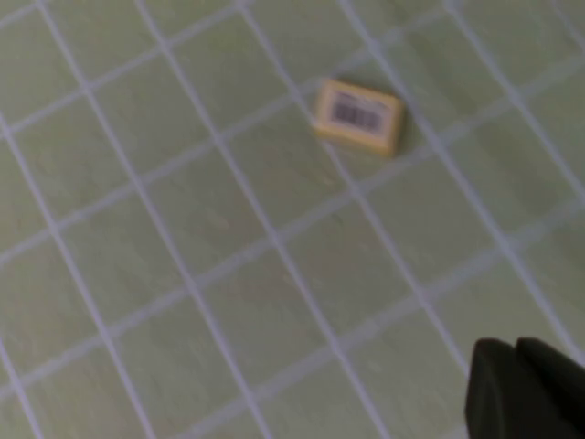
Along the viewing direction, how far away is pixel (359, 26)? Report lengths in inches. About 10.1 inches
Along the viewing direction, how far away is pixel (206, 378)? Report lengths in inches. About 9.0 inches
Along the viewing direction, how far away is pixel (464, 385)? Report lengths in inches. About 8.8 inches
